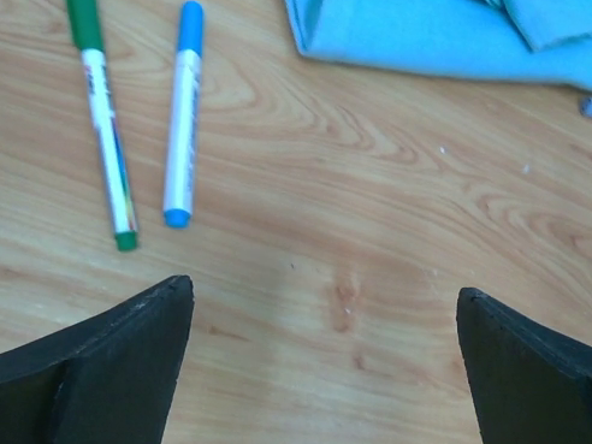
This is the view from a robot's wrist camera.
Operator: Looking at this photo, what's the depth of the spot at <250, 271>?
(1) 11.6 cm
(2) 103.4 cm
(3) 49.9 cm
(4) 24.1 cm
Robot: 4
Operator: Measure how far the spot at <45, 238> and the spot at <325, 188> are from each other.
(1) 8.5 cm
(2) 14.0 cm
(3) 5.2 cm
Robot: 2
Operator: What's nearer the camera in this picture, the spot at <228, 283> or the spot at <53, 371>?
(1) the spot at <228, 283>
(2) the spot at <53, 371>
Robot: 2
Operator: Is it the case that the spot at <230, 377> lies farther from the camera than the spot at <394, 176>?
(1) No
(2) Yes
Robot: 1
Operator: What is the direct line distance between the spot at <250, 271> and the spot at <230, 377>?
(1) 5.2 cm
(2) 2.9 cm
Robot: 1
